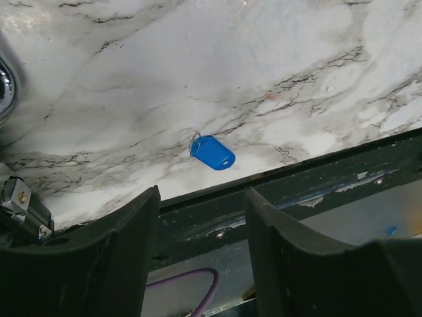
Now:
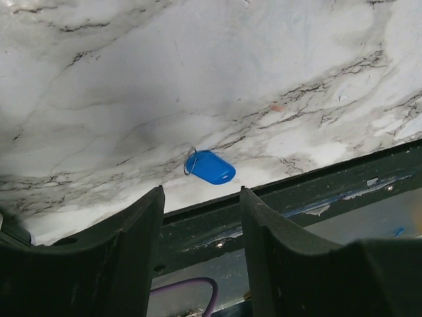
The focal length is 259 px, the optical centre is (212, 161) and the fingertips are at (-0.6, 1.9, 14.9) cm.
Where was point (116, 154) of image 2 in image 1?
[130, 136]
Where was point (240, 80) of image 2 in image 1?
[239, 70]
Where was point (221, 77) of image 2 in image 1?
[224, 67]
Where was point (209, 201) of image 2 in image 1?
[211, 187]
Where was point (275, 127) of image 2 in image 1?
[270, 115]
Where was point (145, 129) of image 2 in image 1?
[156, 113]
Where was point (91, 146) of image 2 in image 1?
[109, 127]
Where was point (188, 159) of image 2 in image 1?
[193, 143]
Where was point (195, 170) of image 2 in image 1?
[199, 155]
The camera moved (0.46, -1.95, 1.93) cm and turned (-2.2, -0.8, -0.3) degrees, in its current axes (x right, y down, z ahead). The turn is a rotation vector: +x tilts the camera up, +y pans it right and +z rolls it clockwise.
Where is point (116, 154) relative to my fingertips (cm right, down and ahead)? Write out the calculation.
Match in image 1: (130, 136)
Lens distortion: small
Without the rotation = (130, 136) rotated by (2.2, 0.8, 0.3) degrees = (134, 126)
Parallax in y = 126 - 154 = -28 px
Pixels from centre = 126 - 161 = -35 px
Depth = (focal length * move down - pixels from centre * move ahead) / parallax = (259 * (-1.95) - (-35) * 1.93) / (-28) = (-505.05 - (-67.55)) / (-28) = -437.5 / (-28) = 15.6 cm
Right of the camera = (x - centre x) * depth / focal length = (116 - 212) * 15.6 / 259 = -5.8 cm
Down from the camera = (y - centre y) * depth / focal length = (154 - 161) * 15.6 / 259 = -0.4 cm
From the fingertips = (right, down, depth) - fingertips = (-5.8, -0.4, 15.6) - (-0.6, 1.9, 14.9) = (-5.2, -2.3, 0.7) cm
If I closed now, would that point be between the fingertips? no
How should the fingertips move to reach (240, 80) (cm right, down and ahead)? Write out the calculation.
Match in image 1: (239, 70)
Lens distortion: small
Without the rotation = (239, 70) rotated by (2.2, 0.8, 0.3) degrees = (244, 59)
Parallax in y = 59 - 80 = -21 px
Pixels from centre = 59 - 161 = -102 px
Depth = (focal length * move down - pixels from centre * move ahead) / parallax = (259 * (-1.95) - (-102) * 1.93) / (-21) = (-505.05 - (-196.86)) / (-21) = -308.19 / (-21) = 14.7 cm
Right of the camera = (x - centre x) * depth / focal length = (240 - 212) * 14.7 / 259 = 1.6 cm
Down from the camera = (y - centre y) * depth / focal length = (80 - 161) * 14.7 / 259 = -4.6 cm
From the fingertips = (right, down, depth) - fingertips = (1.6, -4.6, 14.7) - (-0.6, 1.9, 14.9) = (2.2, -6.5, -0.2) cm
If I closed now, would that point be between the fingertips? no
